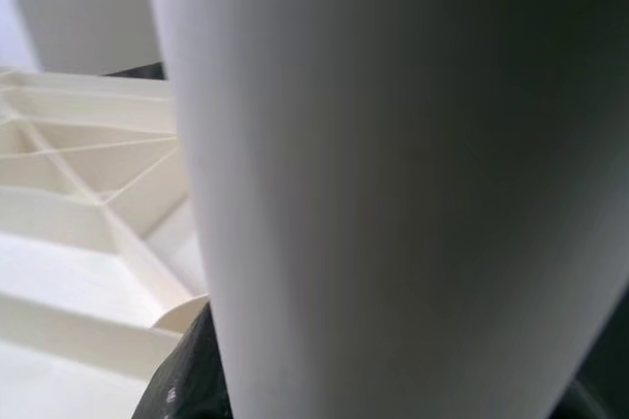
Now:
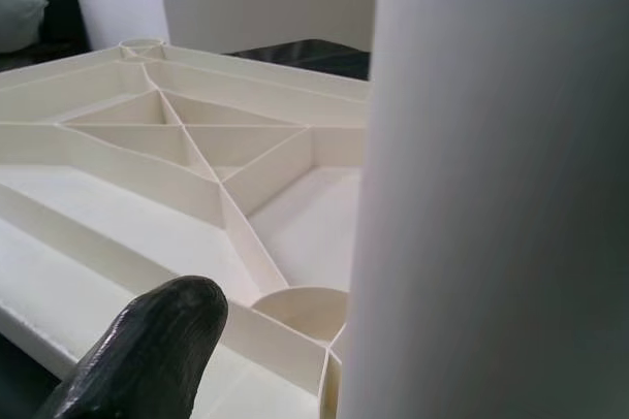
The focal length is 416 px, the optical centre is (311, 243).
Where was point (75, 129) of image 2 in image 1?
out of view
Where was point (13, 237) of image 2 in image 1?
out of view
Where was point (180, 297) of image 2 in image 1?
on the gripper
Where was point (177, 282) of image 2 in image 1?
on the gripper
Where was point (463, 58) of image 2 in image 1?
out of view
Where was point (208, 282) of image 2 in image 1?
on the gripper
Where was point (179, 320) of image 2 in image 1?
on the gripper
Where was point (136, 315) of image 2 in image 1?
on the gripper
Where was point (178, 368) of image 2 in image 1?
on the gripper
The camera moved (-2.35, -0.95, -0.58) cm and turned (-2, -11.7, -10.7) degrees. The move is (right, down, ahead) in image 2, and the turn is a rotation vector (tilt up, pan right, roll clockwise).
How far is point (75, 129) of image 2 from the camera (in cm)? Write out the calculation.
In image 1: out of view, so can't triangulate
Depth ≈ 25.2 cm
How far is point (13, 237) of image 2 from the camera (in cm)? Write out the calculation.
In image 1: out of view, so can't triangulate
Depth ≈ 19.8 cm
